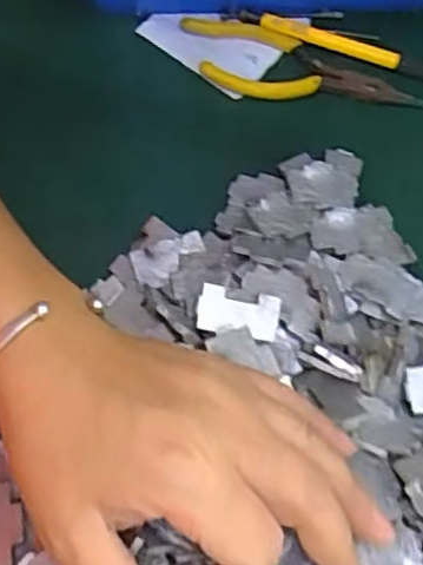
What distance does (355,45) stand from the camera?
42.3 cm

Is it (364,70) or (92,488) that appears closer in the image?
(92,488)

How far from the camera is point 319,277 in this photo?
13.78 inches

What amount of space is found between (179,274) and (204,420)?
0.323 ft

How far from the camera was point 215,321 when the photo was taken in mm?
320

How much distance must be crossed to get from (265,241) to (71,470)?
160 millimetres

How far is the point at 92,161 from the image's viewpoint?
16.32 inches

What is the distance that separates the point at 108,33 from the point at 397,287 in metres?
0.228

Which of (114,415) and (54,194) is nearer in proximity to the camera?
(114,415)

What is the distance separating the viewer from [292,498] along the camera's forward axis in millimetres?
259

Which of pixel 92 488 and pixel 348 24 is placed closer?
pixel 92 488

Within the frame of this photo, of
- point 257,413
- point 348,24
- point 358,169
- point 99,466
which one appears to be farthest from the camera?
point 348,24

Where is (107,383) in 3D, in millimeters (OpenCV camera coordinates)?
(-36, 34, 259)

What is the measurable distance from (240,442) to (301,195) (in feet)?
0.529

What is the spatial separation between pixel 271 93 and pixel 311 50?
0.134 feet

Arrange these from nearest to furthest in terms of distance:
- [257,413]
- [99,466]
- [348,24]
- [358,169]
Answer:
[99,466]
[257,413]
[358,169]
[348,24]

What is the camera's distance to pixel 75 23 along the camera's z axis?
0.435m

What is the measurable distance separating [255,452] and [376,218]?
164 mm

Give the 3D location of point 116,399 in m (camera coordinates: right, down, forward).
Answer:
(-0.032, 0.039, 0.254)

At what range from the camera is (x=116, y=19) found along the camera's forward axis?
43.5cm

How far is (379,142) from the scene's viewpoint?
411 millimetres

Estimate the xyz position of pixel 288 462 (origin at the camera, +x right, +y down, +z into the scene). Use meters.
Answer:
(0.026, 0.061, 0.264)

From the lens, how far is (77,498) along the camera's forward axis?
0.247m
